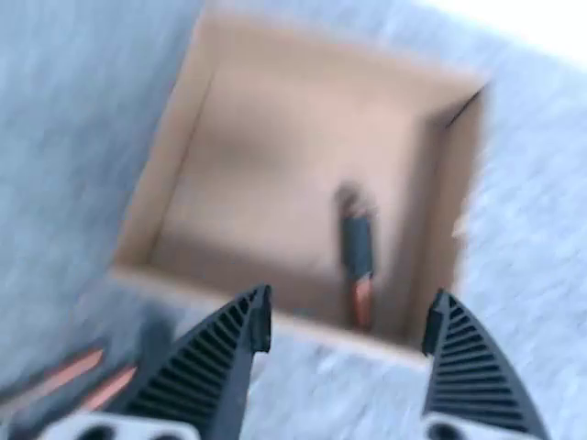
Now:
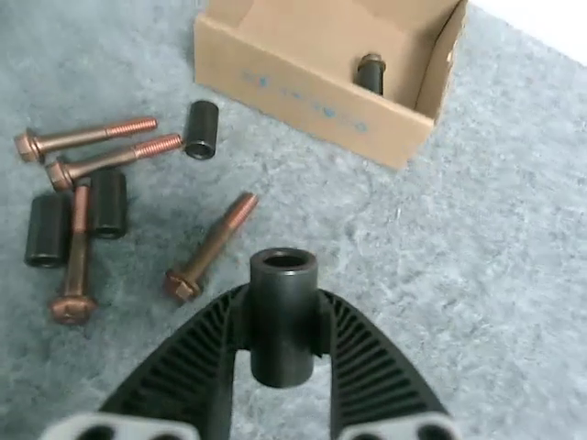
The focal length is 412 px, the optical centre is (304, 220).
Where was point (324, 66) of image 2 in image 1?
[298, 209]
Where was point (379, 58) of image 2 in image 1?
[365, 209]
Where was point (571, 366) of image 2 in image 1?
out of view
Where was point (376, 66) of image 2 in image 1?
[362, 221]
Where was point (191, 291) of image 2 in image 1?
out of view
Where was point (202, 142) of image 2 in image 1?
hidden
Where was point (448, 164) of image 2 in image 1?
hidden
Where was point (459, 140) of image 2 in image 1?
[483, 283]
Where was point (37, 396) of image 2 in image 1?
out of view
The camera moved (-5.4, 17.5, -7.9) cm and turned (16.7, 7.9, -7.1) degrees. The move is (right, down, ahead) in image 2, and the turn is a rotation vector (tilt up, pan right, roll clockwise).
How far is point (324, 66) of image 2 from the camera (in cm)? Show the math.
Same point in image 1: (298, 209)
Lens distortion: small
Without the rotation = (298, 209) rotated by (-16.7, -7.9, 7.1) degrees = (233, 328)
Disparity in y = 328 - 66 = 262 px
Pixels from centre = 328 - 220 = 108 px
Depth = (focal length * move down - pixels from centre * move ahead) / disparity = (412 * 17.5 - 108 * (-7.9)) / 262 = (7210 - (-853.2)) / 262 = 8063.2 / 262 = 30.8 cm
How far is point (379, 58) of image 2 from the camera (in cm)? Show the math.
Same point in image 1: (365, 209)
Lens distortion: small
Without the rotation = (365, 209) rotated by (-16.7, -7.9, 7.1) degrees = (302, 335)
Disparity in y = 335 - 58 = 277 px
Pixels from centre = 335 - 220 = 115 px
Depth = (focal length * move down - pixels from centre * move ahead) / disparity = (412 * 17.5 - 115 * (-7.9)) / 277 = (7210 - (-908.5)) / 277 = 8118.5 / 277 = 29.3 cm
